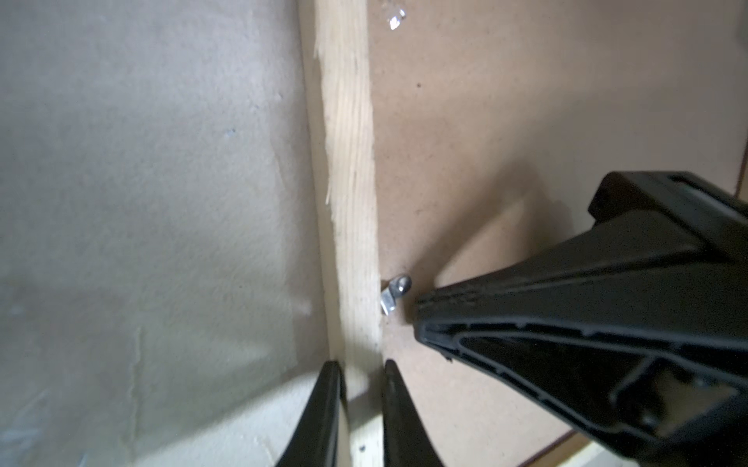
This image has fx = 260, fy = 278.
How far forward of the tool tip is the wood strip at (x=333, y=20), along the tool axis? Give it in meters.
0.020 m.
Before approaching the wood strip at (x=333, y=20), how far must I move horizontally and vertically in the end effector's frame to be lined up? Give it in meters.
Left by 0.005 m, up by 0.102 m.
